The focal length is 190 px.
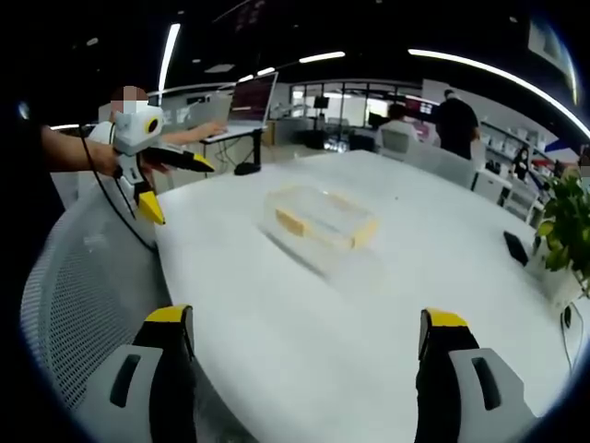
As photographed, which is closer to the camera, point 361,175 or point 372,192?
point 372,192

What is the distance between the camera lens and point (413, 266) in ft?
0.95

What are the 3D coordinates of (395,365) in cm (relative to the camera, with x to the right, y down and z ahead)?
(10.2, 15.5, 15.5)

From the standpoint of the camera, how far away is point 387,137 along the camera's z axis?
2.17 m

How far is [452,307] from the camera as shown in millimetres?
210

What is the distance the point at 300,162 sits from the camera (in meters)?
0.79

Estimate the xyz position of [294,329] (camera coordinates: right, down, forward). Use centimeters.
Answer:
(-1.0, 12.0, 20.2)

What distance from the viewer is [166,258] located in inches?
10.95

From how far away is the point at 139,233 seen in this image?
278mm

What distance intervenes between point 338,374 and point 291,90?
6386mm

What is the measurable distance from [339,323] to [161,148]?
362mm

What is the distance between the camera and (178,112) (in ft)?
13.20

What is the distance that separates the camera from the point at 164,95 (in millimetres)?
3576

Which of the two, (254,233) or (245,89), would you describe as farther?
(245,89)

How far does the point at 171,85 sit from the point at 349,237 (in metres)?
6.46

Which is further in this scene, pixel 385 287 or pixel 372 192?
pixel 372 192

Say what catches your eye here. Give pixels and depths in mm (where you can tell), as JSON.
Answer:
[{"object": "clear rectangular plastic food container", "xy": [319, 225]}, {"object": "grey mesh chair", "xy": [83, 277]}, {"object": "white desk", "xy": [305, 324], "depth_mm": 208}]

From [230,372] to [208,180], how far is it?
0.60 m
